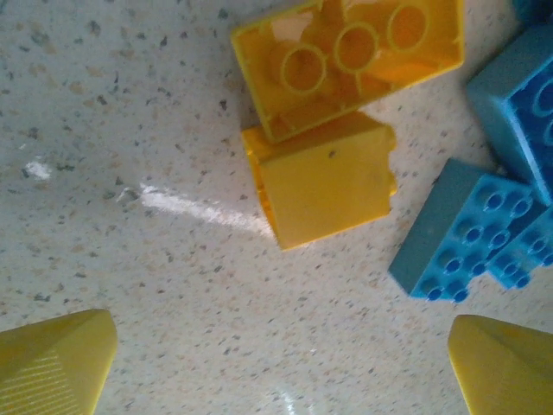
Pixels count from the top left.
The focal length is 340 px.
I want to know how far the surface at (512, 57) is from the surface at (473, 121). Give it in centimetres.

About 2.8 centimetres.

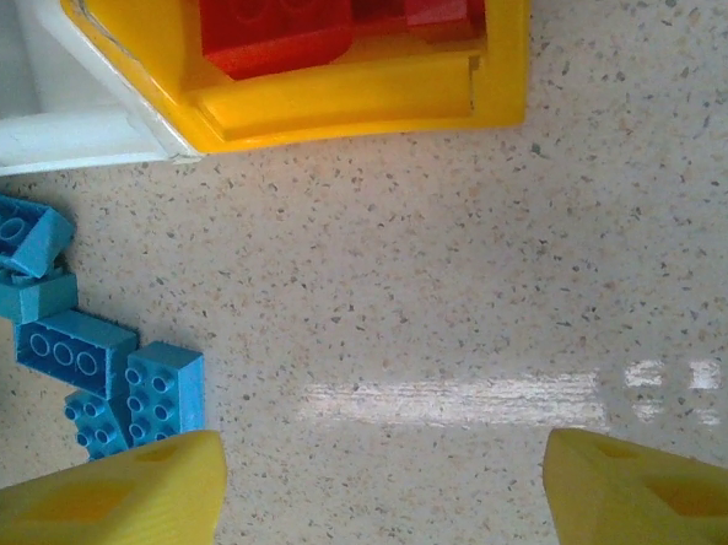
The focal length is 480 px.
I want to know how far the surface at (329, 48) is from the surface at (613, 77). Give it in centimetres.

About 9.6 centimetres.

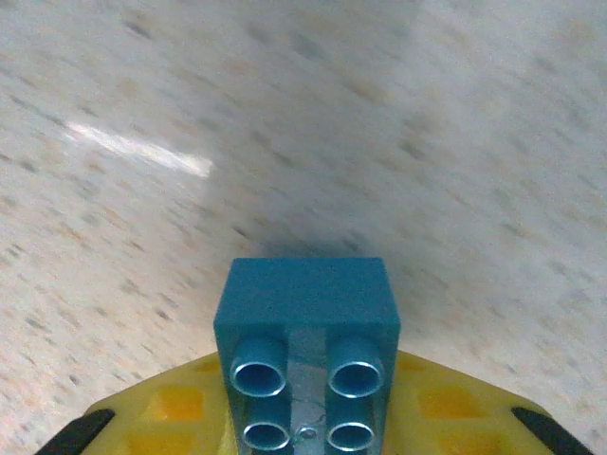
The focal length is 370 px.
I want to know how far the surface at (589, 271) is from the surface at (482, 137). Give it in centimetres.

About 4.5 centimetres.

